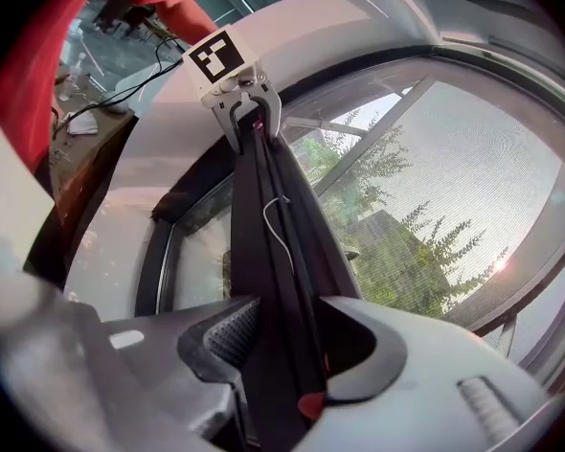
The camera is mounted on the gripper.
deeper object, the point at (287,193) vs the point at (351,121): The point at (351,121)
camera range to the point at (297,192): 14cm
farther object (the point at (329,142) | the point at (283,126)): The point at (329,142)
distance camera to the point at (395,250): 34cm
